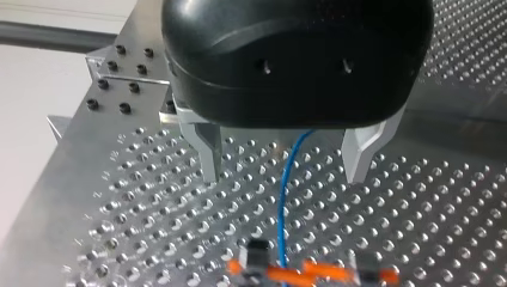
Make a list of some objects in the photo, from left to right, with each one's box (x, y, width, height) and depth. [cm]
1. metal bracket: [47, 115, 25, 26], 34.0 cm
2. metal bracket: [85, 45, 26, 35], 41.6 cm
3. black screw: [86, 98, 13, 12], 33.3 cm
4. black screw: [97, 79, 12, 11], 35.3 cm
5. black screw: [118, 103, 14, 12], 33.5 cm
6. black screw: [166, 99, 10, 15], 34.2 cm

